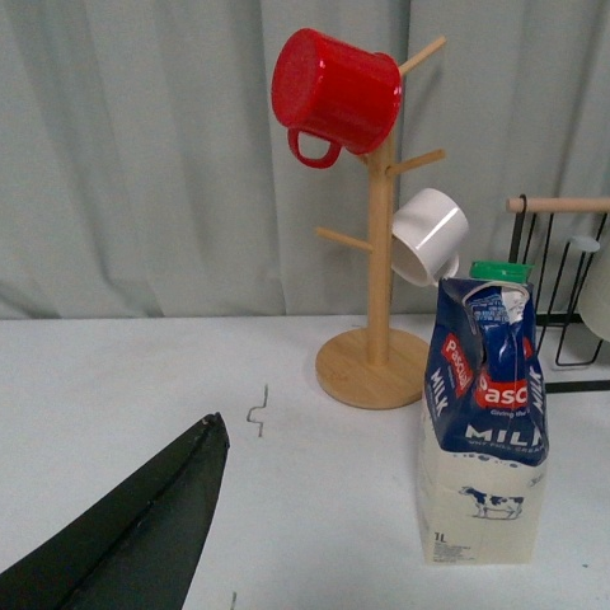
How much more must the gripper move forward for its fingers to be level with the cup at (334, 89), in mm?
278 millimetres in the pointing direction.

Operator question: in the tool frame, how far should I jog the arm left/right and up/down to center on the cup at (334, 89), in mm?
Move the gripper 37 millimetres left and 31 millimetres up.

